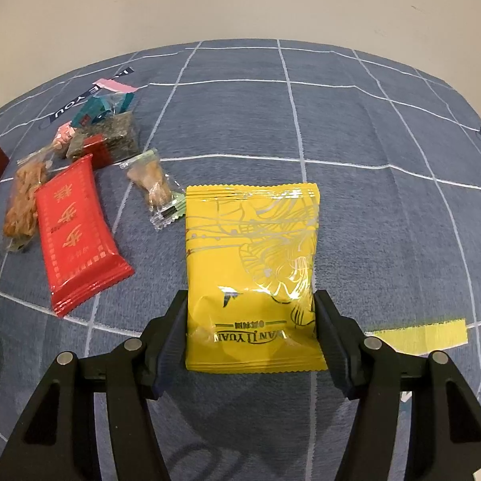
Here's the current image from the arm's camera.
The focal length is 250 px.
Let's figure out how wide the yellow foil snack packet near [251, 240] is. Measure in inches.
It measures about 2.2 inches.

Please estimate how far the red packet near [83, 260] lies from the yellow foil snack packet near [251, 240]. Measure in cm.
Approximately 10.1 centimetres.

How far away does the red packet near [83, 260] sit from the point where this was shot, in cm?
12.1 centimetres, roughly.

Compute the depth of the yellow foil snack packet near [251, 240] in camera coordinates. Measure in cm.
Roughly 11.8 centimetres.

